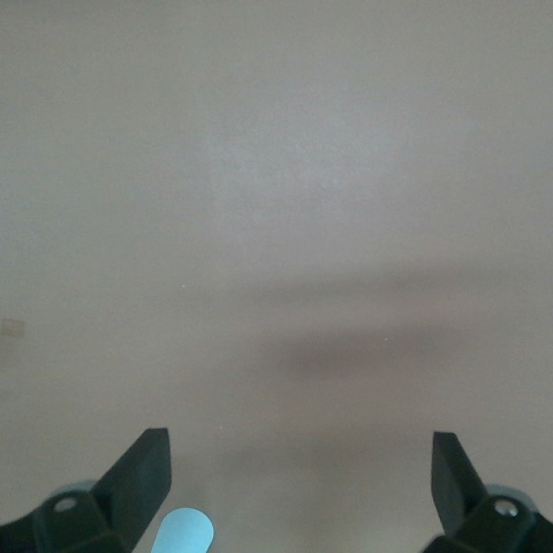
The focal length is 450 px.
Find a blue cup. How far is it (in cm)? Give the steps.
Position in the image: (183, 533)
Edges: (158, 529), (213, 529)
Size in the image = 213 - 158 = 55 px
Physical size ≈ 7.3 cm
Depth = focal length · physical size / size in the image = 450 · 7.3 / 55 = 59.7 cm
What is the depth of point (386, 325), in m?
0.588
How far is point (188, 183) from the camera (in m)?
0.559
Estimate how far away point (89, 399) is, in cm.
59.9
